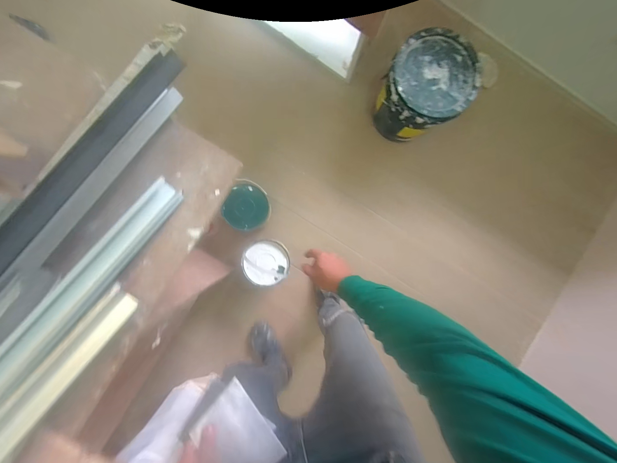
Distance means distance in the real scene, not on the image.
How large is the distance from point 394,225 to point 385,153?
0.34 meters

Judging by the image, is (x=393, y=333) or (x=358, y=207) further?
(x=358, y=207)

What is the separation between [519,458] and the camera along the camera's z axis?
0.19 m

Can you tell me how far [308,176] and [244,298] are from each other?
0.63m

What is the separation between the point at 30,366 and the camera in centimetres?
33.6

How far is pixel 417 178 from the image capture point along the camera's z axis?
1.20m

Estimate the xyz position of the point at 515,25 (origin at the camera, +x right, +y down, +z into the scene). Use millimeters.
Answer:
(826, -819, 1056)

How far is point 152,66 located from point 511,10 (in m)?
1.39

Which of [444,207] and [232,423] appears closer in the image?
[232,423]

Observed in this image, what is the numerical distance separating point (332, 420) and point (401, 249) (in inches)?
35.66

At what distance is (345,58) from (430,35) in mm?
369

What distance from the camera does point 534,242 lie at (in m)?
1.23

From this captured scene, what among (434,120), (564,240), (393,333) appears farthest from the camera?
(564,240)

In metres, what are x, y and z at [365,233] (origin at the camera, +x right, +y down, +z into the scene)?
(0.275, 0.009, 1.287)

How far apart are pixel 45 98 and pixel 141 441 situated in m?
0.94

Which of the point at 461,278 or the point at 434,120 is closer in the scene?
the point at 434,120

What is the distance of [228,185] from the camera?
1.411ft

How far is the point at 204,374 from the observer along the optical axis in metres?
1.18

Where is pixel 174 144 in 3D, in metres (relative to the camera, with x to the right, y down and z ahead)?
(-0.214, -0.139, 0.425)

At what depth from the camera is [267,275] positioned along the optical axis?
3.141 feet

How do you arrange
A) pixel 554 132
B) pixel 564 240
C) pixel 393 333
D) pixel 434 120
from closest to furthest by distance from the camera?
pixel 393 333, pixel 434 120, pixel 554 132, pixel 564 240

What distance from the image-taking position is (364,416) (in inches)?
19.15

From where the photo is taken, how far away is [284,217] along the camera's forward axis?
1193 mm
